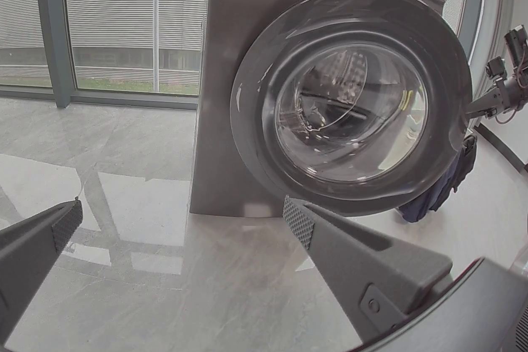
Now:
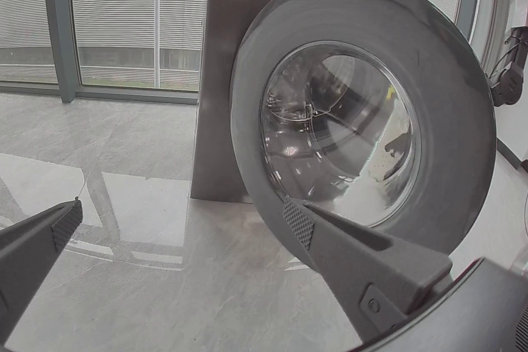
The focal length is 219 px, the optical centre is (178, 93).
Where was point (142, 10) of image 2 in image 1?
[141, 10]
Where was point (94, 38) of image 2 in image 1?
[92, 39]
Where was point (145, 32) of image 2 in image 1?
[144, 32]
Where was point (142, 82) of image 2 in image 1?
[141, 82]
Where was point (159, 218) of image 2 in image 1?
[157, 234]
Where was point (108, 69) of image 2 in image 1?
[105, 73]
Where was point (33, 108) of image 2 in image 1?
[28, 113]
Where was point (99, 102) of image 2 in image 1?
[96, 107]
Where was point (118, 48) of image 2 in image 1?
[115, 51]
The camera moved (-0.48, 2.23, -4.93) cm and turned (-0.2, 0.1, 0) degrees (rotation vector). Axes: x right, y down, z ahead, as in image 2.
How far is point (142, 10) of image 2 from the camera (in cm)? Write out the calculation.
In image 1: (141, 10)
Lens distortion: small
Without the rotation = (141, 10) rotated by (0.2, -0.1, 0) degrees = (141, 9)
Disparity in x = 141 - 142 = -1 px, too small to triangulate
Estimated depth ~ 115.0 cm
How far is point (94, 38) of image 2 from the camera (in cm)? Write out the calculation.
In image 1: (92, 39)
Lens distortion: small
Without the rotation = (92, 39) rotated by (0.2, -0.1, 0) degrees = (91, 38)
Disparity in x = 91 - 94 = -3 px, too small to triangulate
Estimated depth ~ 124.3 cm
